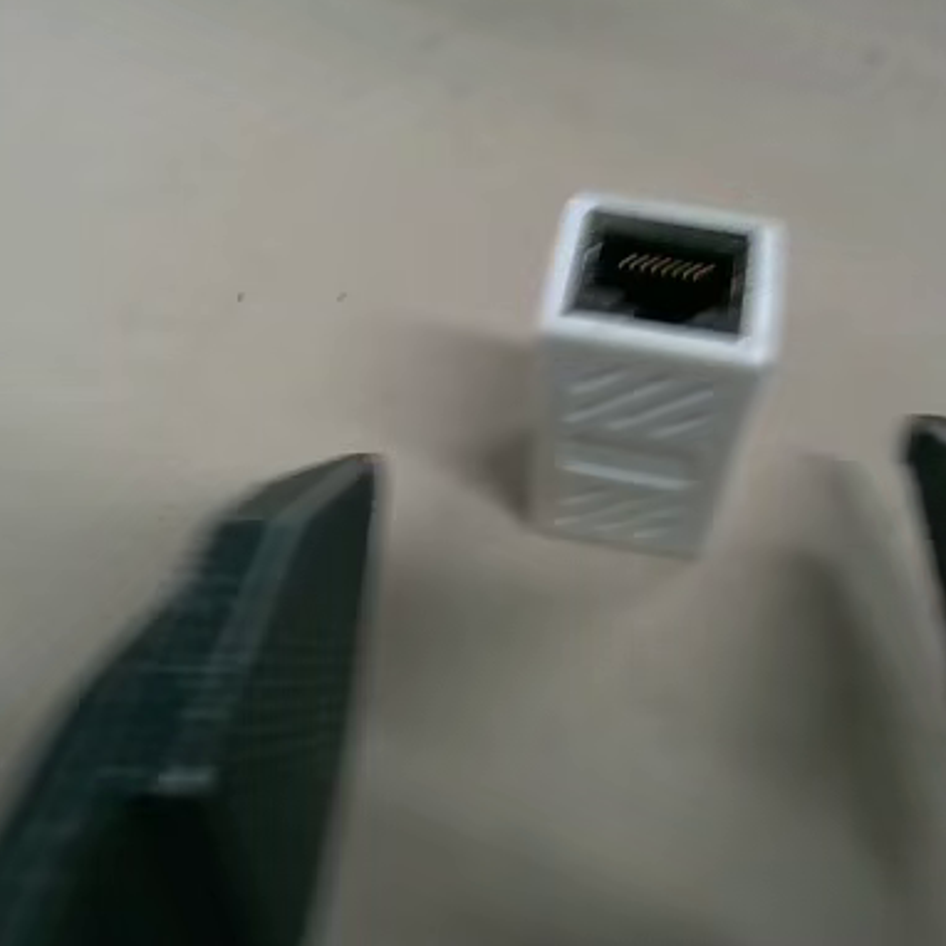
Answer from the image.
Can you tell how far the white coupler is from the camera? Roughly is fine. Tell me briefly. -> 3 inches or so.
